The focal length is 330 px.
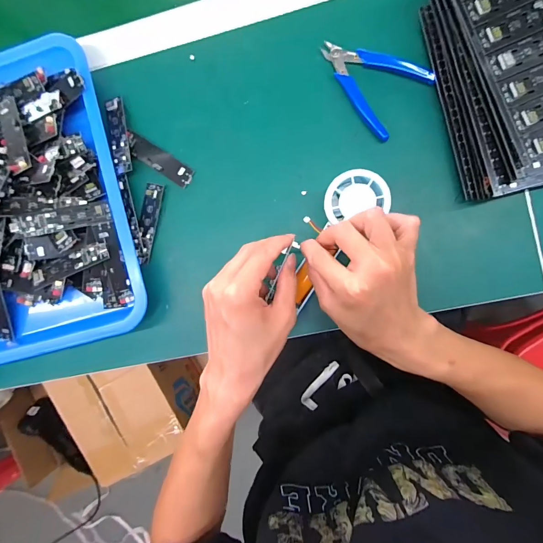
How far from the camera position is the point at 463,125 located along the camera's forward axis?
314mm

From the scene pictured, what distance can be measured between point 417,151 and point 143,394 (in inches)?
22.94

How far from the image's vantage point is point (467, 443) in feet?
1.12

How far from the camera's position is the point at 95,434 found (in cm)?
63.0

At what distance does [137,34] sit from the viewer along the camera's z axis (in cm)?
37.3

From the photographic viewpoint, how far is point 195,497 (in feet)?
1.00

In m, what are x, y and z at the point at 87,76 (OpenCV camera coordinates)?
(-0.198, -0.209, 0.350)

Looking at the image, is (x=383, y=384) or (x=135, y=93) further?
(x=383, y=384)

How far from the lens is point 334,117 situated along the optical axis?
0.35 m

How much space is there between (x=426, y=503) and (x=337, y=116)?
0.37 metres

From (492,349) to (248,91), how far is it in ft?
1.20

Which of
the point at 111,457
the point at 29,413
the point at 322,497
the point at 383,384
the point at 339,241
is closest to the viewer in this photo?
the point at 339,241

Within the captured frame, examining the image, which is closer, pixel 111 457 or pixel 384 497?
pixel 384 497

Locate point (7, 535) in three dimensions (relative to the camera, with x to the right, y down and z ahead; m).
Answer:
(-0.846, 0.845, 1.048)

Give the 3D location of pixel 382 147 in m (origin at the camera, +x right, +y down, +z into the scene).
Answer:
(0.118, -0.132, 0.347)

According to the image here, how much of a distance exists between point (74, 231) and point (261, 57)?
0.28m

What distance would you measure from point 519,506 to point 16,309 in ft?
1.80

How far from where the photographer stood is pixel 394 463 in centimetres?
32.1

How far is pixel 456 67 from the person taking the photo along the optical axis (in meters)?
0.30

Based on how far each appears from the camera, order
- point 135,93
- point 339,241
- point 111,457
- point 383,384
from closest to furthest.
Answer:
1. point 339,241
2. point 135,93
3. point 383,384
4. point 111,457

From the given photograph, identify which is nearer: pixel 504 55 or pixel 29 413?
pixel 504 55

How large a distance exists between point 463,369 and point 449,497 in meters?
0.10

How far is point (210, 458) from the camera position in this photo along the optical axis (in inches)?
11.44
